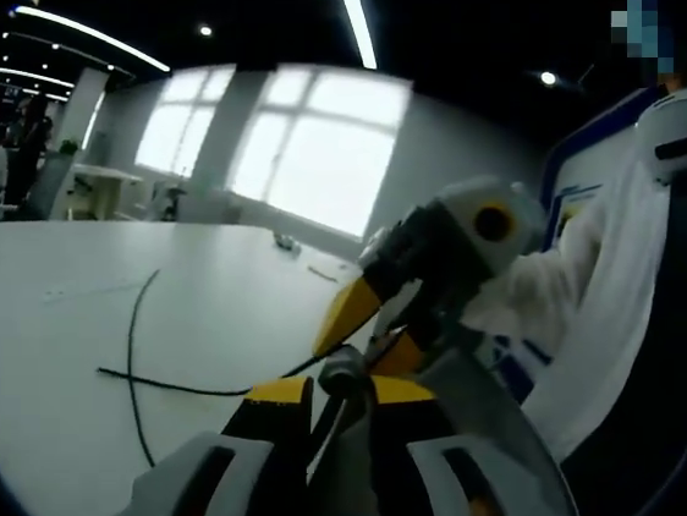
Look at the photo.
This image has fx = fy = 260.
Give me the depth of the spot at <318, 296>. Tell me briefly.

Close to 0.99 m.

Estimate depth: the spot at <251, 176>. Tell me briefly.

Roughly 2.63 m.

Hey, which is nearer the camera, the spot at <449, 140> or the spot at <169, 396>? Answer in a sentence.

The spot at <169, 396> is the nearer one.

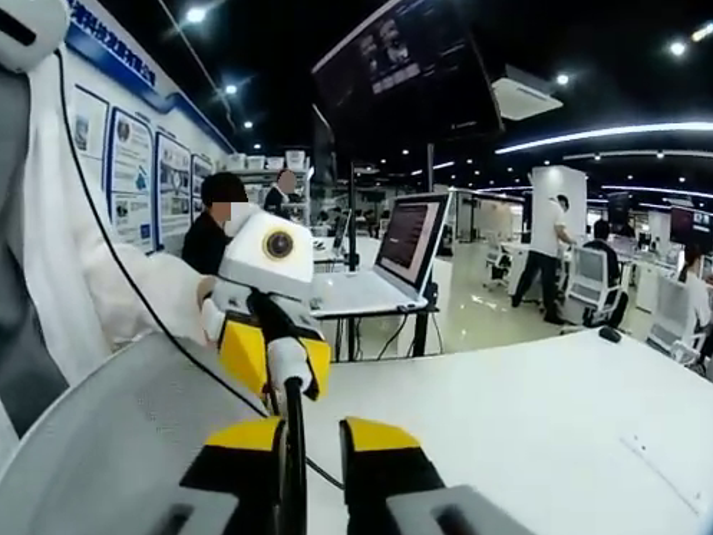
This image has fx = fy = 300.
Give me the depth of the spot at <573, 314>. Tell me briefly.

Close to 2.77 m.

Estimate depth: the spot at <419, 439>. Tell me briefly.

Roughly 0.41 m.

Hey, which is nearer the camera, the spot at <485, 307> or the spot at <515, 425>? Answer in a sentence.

The spot at <515, 425> is the nearer one.

